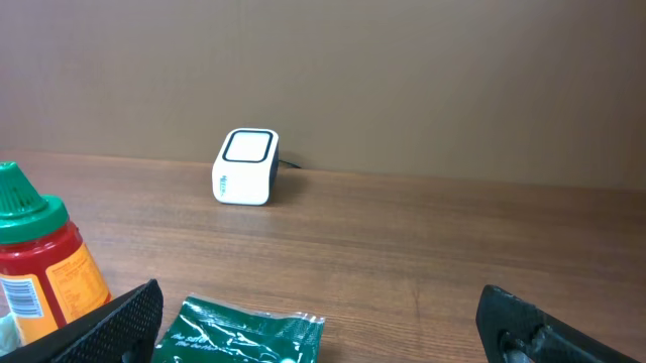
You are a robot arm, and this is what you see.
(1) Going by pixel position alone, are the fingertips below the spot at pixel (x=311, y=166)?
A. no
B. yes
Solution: B.
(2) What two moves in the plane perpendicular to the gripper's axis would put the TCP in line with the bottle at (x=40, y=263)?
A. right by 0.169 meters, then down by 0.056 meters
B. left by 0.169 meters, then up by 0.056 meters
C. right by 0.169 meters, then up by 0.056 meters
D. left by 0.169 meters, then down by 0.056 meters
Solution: D.
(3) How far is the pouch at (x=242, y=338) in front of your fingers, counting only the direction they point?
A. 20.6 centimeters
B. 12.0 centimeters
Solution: B.
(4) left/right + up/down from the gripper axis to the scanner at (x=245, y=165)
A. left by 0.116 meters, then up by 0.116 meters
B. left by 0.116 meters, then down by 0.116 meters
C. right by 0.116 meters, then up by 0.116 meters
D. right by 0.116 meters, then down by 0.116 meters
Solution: B.
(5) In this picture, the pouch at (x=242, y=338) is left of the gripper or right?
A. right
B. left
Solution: B.
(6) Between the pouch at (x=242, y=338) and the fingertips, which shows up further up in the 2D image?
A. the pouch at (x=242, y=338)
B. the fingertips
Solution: B.
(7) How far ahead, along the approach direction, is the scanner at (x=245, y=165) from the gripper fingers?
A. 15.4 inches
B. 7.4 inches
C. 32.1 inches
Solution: A.
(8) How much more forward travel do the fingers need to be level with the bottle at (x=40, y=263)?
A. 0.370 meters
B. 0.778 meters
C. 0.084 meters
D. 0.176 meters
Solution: C.
